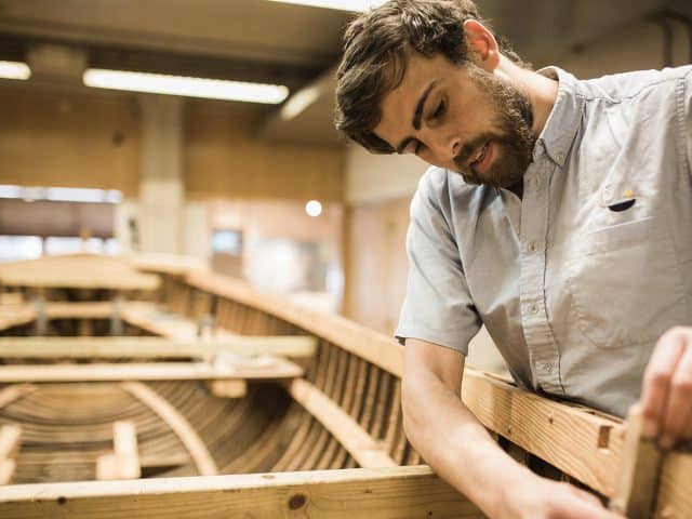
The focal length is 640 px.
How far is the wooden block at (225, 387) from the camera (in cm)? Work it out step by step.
Edges: (209, 389), (247, 389)
Real size ≈ 18.7 cm
Apparent size = 247 - 209 = 38 px
Distance = focal length × real size / apparent size = 640 × 18.7 / 38 = 314.9 cm
